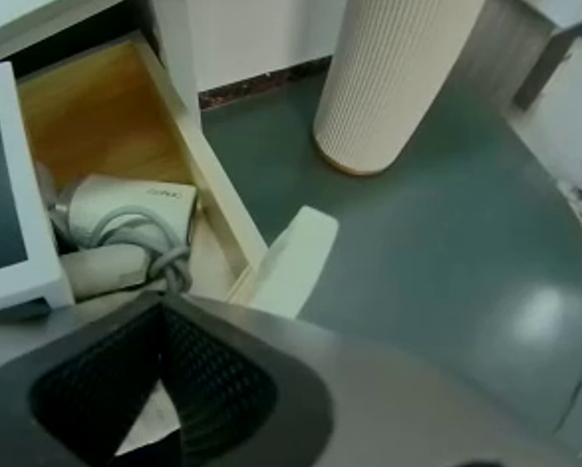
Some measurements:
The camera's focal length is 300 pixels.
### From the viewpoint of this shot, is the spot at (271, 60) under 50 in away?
yes

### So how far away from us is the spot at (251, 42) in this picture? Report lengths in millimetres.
805 mm

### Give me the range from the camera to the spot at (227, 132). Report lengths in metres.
0.929 m

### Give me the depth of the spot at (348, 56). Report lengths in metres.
0.644 m

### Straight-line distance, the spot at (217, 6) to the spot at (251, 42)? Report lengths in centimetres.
17.7 cm

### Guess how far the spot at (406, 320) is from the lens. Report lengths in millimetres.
855 mm

